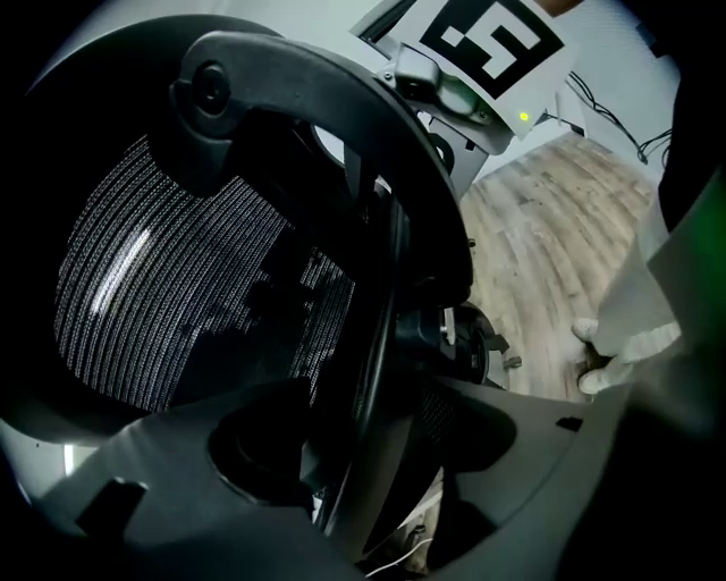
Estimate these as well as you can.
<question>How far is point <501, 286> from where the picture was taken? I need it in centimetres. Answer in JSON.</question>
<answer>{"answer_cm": 90.5}</answer>
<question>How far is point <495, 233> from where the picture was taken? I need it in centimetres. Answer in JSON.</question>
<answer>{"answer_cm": 107.3}</answer>
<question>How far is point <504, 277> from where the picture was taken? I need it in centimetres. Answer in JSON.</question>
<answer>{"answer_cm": 91.4}</answer>
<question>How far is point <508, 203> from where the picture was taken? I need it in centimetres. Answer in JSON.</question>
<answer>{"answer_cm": 104.5}</answer>
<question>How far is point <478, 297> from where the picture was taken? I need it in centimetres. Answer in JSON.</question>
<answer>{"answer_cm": 101.2}</answer>
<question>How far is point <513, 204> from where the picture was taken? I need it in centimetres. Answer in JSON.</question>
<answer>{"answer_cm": 100.8}</answer>
